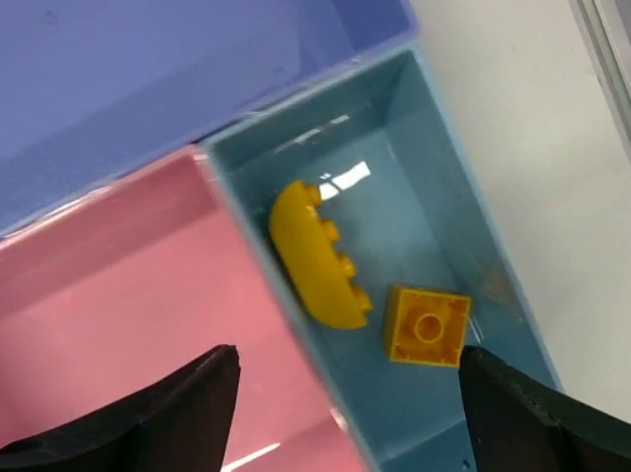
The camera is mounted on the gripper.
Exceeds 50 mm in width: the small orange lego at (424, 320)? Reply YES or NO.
NO
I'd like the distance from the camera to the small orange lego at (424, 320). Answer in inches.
8.5 in
